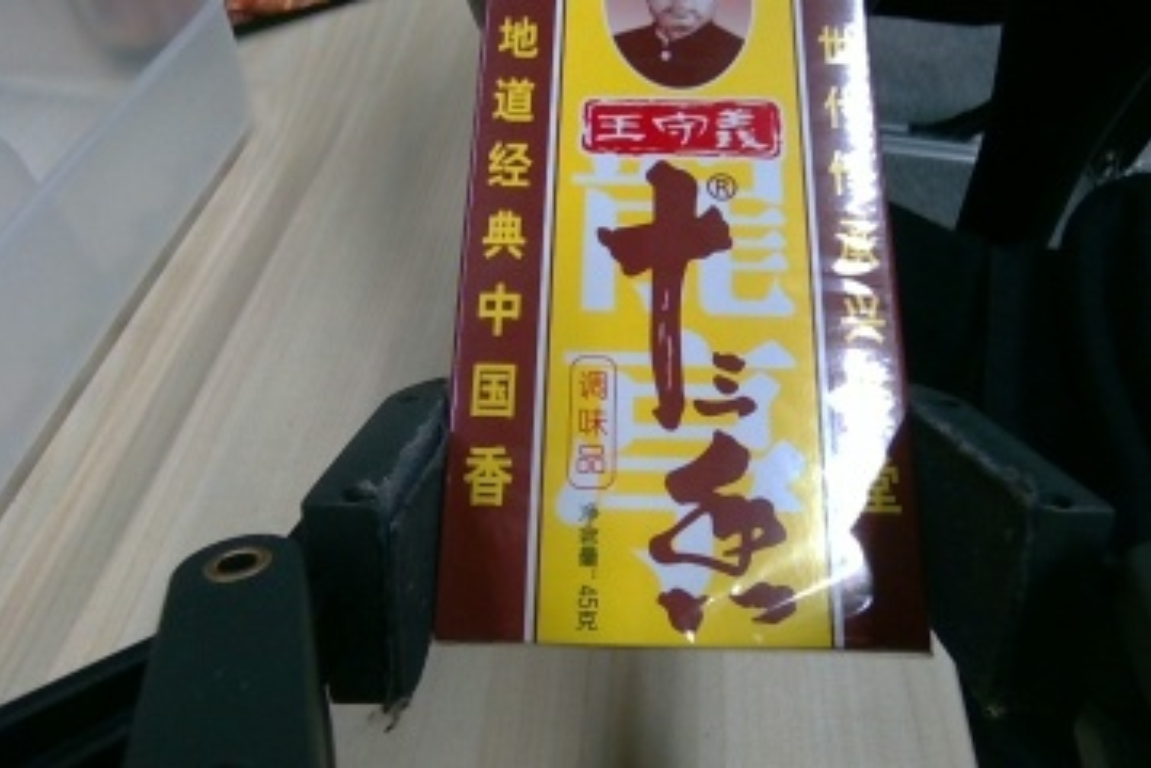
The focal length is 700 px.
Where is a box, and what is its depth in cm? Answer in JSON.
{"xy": [679, 510], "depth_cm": 7.6}
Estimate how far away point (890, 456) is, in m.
0.079
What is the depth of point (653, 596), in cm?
7.3
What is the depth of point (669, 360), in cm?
8.1
